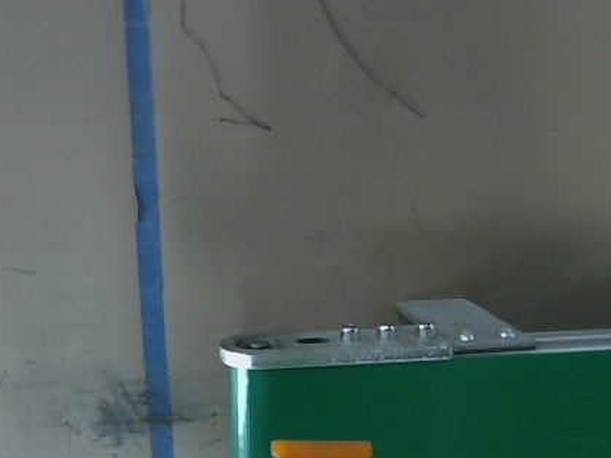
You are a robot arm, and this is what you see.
Judging by eye, point (224, 152) is 0.290 meters from the camera.
Judging by eye, point (89, 452) is 0.296 meters from the camera.
When point (433, 371) and point (224, 73) are compared by distance to the camera, the closer is point (433, 371).
Looking through the camera, point (499, 303) is about 0.318 meters away.
